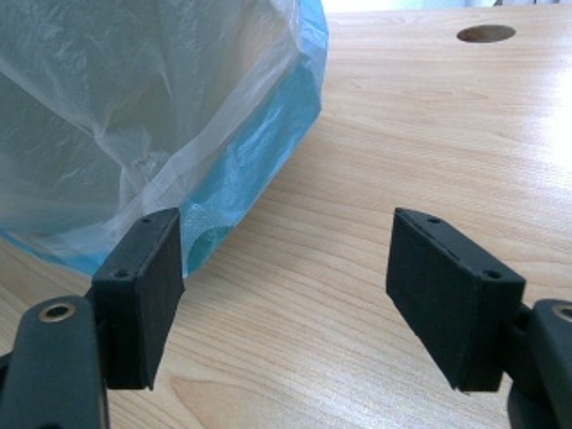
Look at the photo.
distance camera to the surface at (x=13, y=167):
15.0 centimetres
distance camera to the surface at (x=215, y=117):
15.8 centimetres
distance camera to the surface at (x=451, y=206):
22.1 centimetres
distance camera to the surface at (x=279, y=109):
16.9 centimetres
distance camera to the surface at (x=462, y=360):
7.6 centimetres
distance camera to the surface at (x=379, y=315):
17.7 centimetres
